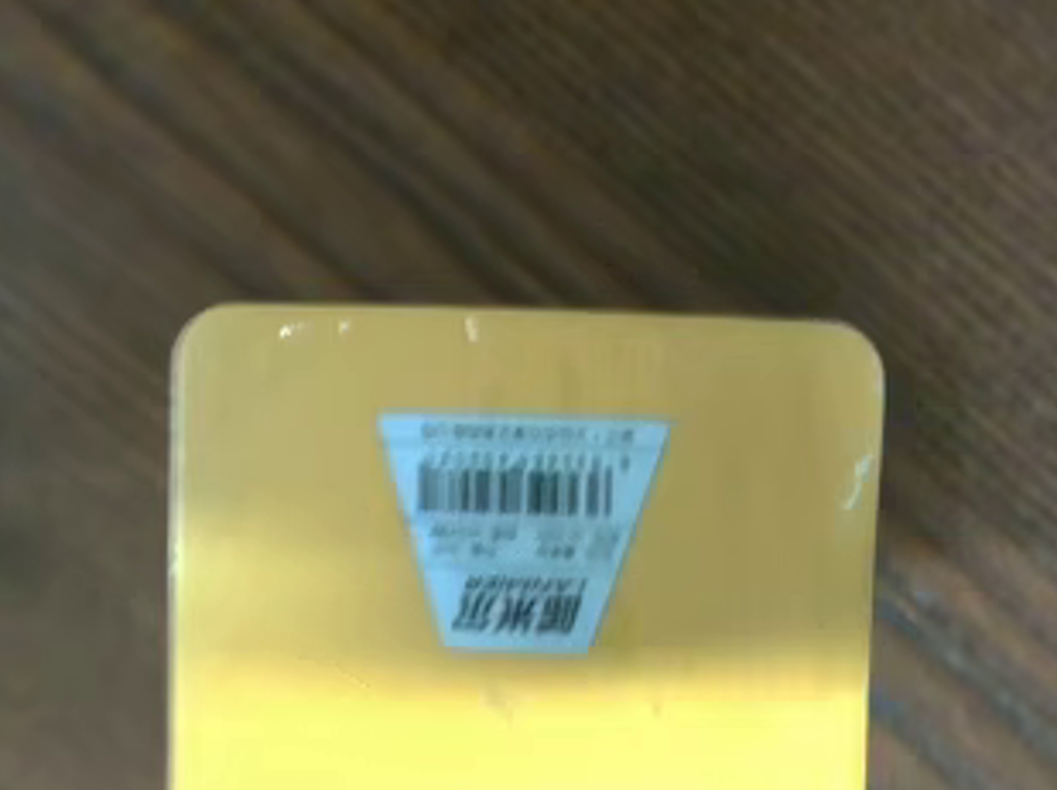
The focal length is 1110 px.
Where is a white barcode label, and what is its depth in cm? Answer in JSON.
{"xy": [521, 487], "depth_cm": 12.2}
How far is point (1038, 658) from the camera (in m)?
0.139
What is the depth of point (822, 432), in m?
0.123
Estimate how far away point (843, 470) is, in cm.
12.3
